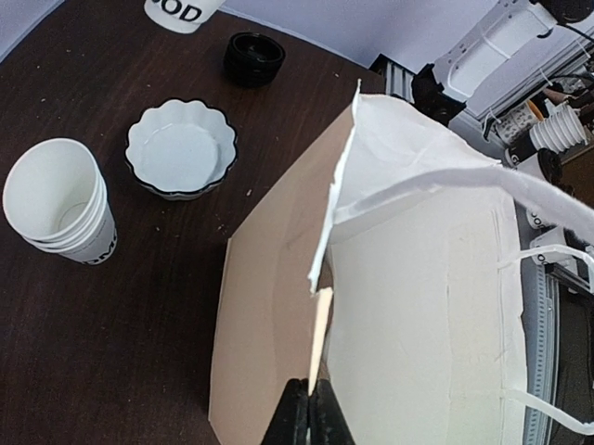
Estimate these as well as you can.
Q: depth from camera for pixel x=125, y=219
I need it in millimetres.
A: Around 330 mm.
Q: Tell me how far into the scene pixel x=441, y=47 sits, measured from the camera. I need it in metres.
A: I'd say 0.548 m.
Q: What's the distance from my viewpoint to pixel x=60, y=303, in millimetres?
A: Around 272 mm.
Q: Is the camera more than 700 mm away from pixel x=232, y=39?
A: no
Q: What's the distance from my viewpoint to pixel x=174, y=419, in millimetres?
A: Depth: 280 mm.
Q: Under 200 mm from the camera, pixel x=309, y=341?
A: yes
